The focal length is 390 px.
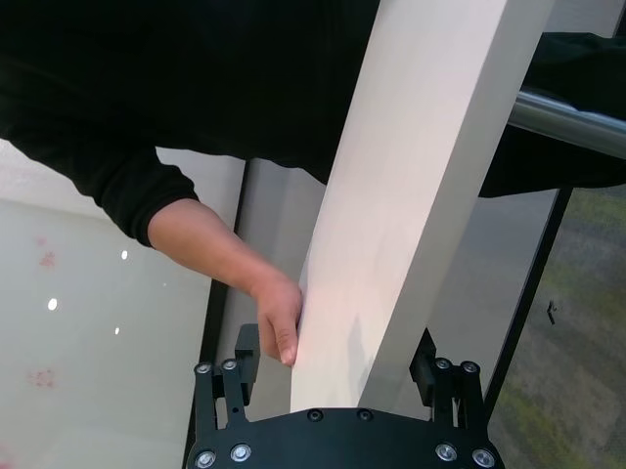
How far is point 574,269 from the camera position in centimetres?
112.6

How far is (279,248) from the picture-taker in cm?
121.8

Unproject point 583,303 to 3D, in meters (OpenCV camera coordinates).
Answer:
(0.773, 0.183, 1.069)

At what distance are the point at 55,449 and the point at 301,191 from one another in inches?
49.02

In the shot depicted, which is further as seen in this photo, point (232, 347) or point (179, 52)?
point (232, 347)

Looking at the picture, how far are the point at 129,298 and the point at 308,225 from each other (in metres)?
0.61

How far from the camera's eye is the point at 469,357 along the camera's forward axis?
1.36m

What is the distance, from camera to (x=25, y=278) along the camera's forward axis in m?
1.17

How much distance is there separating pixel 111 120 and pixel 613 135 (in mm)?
586

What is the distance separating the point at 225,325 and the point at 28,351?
0.64 meters

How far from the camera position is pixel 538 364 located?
1.20 m

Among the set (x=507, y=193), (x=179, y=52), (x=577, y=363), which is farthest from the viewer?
(x=577, y=363)

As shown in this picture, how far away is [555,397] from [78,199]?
1508 mm

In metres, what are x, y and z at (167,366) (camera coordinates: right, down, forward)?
(-0.473, 0.431, 1.282)

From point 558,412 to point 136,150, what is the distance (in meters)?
1.26

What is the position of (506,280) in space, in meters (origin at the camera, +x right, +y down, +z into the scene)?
(0.669, 0.144, 1.293)

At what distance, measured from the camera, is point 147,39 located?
1.510 ft

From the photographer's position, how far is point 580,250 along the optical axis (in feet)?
3.65

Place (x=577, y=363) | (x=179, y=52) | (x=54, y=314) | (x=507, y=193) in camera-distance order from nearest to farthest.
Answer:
(x=179, y=52)
(x=507, y=193)
(x=577, y=363)
(x=54, y=314)

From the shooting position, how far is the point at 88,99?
49.3 cm

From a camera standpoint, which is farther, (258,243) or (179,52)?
(258,243)

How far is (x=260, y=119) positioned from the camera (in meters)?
0.57

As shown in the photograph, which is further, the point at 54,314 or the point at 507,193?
the point at 54,314
